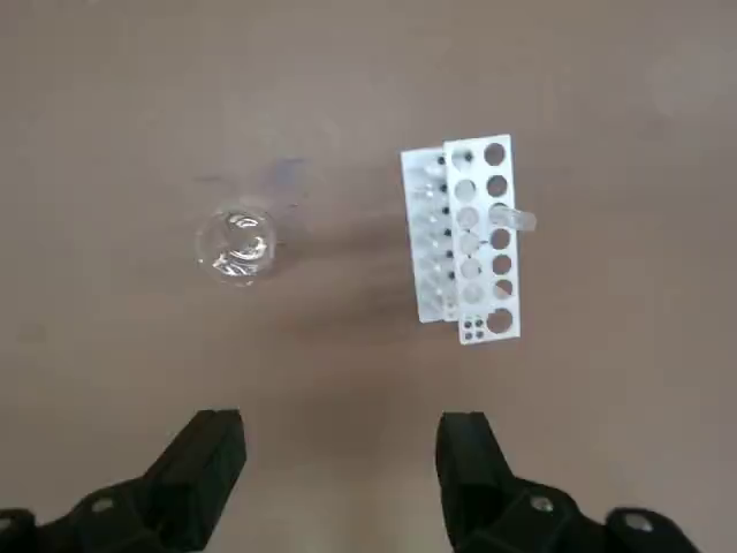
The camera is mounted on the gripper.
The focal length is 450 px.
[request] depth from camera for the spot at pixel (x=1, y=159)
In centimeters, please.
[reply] The camera is 49.2 cm from the spot at pixel (x=1, y=159).
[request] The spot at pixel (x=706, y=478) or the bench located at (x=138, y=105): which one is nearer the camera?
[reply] The bench located at (x=138, y=105), it seems.
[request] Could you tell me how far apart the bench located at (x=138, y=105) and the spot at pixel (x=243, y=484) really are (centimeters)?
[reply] Just about 50.2 cm.
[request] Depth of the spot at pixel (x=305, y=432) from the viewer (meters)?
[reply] Roughly 0.609 m.
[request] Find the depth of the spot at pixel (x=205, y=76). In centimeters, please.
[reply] Depth: 49.6 cm.
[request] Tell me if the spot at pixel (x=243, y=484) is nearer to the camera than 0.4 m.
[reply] No
